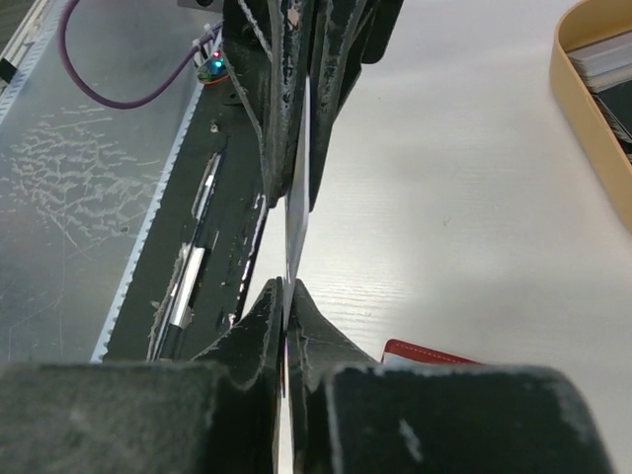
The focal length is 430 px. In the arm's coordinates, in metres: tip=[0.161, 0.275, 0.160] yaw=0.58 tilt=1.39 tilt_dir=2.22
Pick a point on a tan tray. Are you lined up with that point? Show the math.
Tan tray: at (600, 19)
Going straight down, the gripper lands at: (366, 368)
Gap right in the picture ~ 0.190 m
Gap up in the picture ~ 0.221 m
Picture right, in the arm's axes = (cos(yaw), sin(yaw)) = (cos(0.58), sin(0.58)) = (0.836, 0.548)
Picture up, in the arm's axes = (-sin(yaw), cos(yaw)) = (-0.548, 0.836)
Move = gap right * picture right + gap up * picture up = 0.190 * (0.836, 0.548) + 0.221 * (-0.548, 0.836) = (0.038, 0.289) m
New position = tip + move = (0.161, 0.275) + (0.038, 0.289) = (0.199, 0.564) m
Length of the move = sqrt(0.038**2 + 0.289**2) = 0.291 m
Lined up (within 0.02 m)? 0.291 >= 0.02, so no
